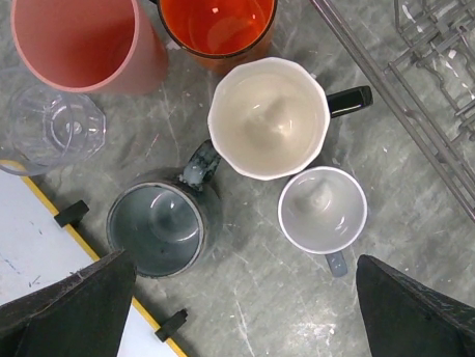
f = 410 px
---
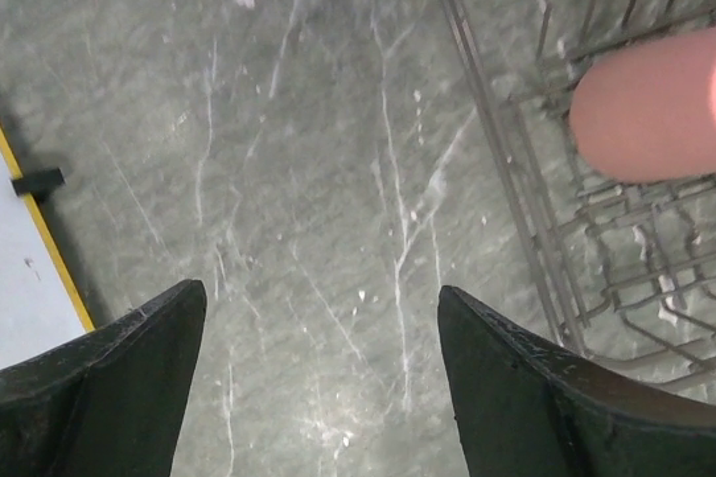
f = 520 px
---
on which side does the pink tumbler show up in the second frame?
Right
